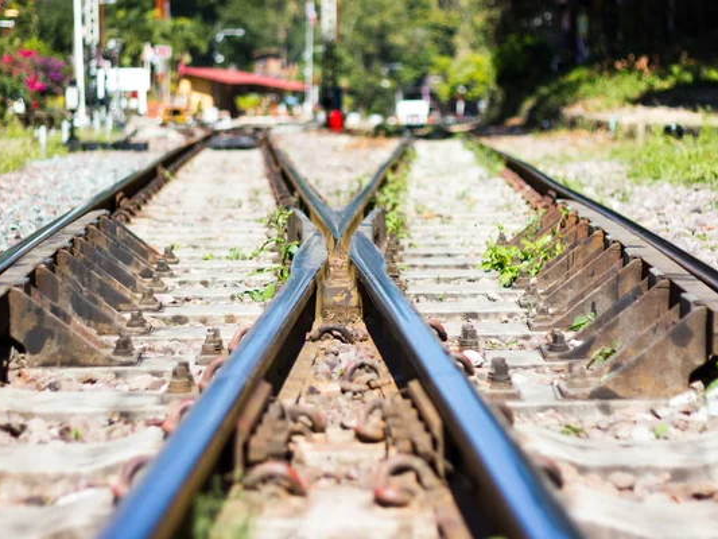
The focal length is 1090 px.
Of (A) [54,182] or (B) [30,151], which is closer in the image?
(A) [54,182]

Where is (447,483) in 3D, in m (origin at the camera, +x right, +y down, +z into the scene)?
(0.23, 0.56, 2.88)

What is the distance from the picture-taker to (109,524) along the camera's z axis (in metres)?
2.00

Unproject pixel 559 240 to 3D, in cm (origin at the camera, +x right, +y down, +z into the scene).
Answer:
(122, -18, 662)

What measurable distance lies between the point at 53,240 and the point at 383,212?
95.2 inches

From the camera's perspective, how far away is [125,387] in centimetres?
406

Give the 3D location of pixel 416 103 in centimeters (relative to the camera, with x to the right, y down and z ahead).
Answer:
(351, -1008, 6604)

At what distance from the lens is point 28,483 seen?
2973 mm

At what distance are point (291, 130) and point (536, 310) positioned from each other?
29.1 meters

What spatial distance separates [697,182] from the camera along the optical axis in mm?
10668

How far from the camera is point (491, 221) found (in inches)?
341

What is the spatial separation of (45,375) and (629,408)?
7.24ft

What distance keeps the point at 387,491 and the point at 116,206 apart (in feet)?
21.5

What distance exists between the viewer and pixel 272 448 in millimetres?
2947

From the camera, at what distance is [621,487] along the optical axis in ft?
9.89

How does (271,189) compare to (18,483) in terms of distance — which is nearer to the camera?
(18,483)

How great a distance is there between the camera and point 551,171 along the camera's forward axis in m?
13.5

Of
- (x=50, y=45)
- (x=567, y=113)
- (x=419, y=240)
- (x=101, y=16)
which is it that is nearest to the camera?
(x=419, y=240)

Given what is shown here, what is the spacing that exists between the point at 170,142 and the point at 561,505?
76.0 ft

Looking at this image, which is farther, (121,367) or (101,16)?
(101,16)

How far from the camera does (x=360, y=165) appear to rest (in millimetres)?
16189

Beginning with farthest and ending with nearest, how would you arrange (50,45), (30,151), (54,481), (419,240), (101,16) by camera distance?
(50,45) → (101,16) → (30,151) → (419,240) → (54,481)

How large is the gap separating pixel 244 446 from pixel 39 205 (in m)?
7.01
